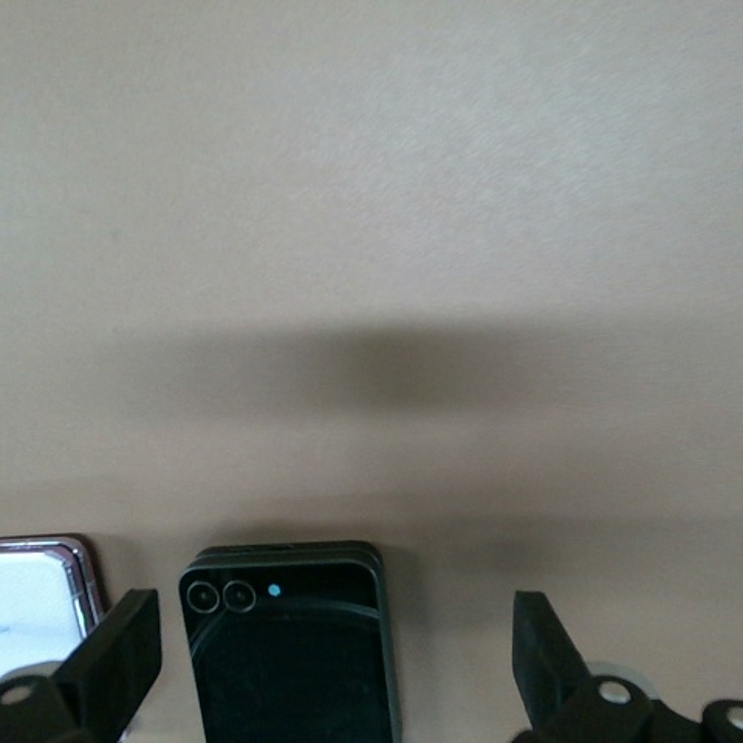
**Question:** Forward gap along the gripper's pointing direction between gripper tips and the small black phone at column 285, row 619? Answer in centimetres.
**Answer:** That'd be 4.0 cm.

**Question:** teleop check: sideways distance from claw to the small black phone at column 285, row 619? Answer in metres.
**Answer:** It's 0.021 m left.

